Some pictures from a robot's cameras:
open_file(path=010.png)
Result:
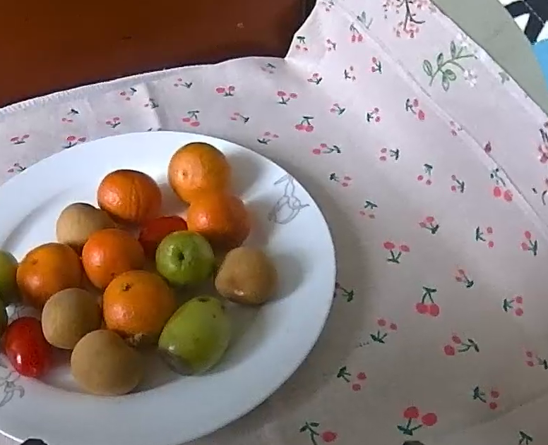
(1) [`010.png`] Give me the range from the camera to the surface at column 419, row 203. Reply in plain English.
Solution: Estimated at 30.5 cm.
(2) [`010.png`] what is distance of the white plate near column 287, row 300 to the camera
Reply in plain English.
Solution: Estimated at 23.9 cm.
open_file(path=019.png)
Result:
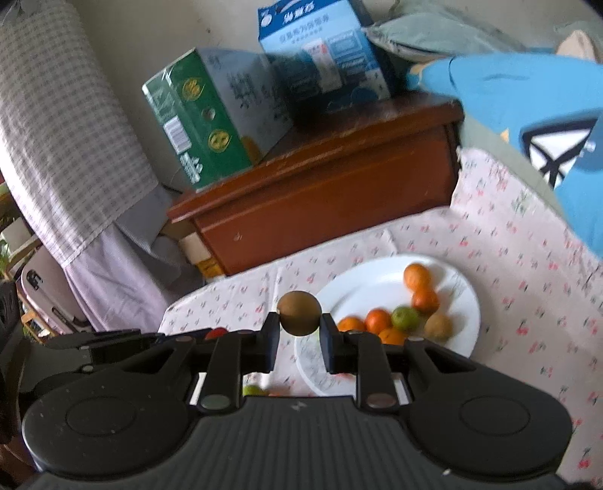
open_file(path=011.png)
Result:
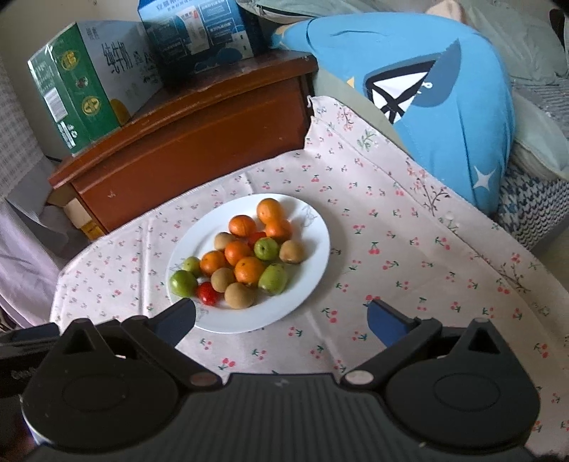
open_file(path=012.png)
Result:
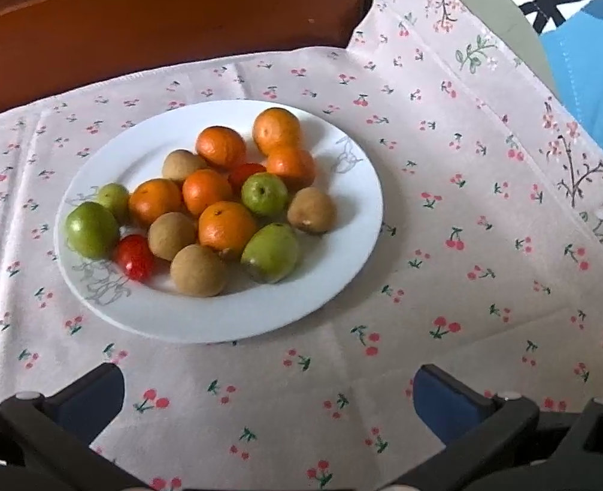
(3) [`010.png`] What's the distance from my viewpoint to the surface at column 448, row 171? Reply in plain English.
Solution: About 29.4 cm.
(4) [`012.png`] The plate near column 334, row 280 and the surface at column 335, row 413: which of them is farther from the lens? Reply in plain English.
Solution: I think the plate near column 334, row 280.
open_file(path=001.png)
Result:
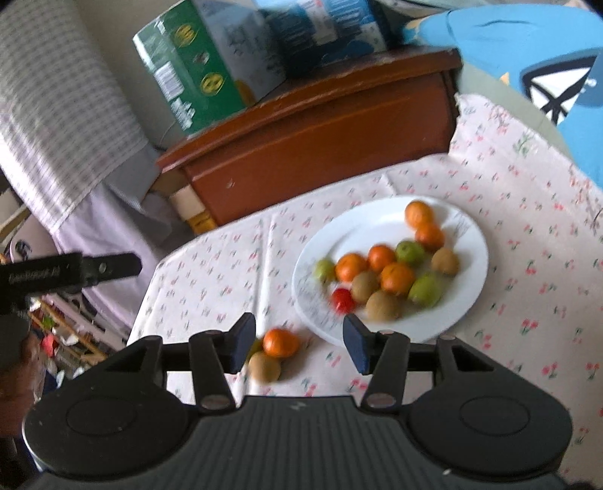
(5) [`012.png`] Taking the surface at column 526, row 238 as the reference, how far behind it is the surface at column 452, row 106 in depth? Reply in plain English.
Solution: By about 5.1 cm.
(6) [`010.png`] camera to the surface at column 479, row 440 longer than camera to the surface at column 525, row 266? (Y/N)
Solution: N
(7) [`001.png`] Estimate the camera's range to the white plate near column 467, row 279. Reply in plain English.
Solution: Roughly 21.8 cm.
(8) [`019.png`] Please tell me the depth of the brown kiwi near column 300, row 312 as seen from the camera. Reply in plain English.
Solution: 14.2 cm.
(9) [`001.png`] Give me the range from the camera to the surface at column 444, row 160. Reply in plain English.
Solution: 36.7 cm.
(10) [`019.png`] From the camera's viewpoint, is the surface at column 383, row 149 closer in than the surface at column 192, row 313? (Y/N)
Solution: Y
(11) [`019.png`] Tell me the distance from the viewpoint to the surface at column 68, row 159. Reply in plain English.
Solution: It's 46.0 cm away.
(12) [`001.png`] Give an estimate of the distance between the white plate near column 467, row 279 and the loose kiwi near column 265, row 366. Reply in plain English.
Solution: Straight line: 19.7 cm.
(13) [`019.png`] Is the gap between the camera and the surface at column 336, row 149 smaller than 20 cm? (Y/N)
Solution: N
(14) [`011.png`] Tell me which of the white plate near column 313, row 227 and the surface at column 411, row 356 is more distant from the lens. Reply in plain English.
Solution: The white plate near column 313, row 227 sits farther back.
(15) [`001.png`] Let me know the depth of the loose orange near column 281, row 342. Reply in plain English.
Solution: That's 24.2 cm.
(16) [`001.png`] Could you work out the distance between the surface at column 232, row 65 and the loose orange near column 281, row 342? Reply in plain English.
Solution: It's about 36.1 cm.
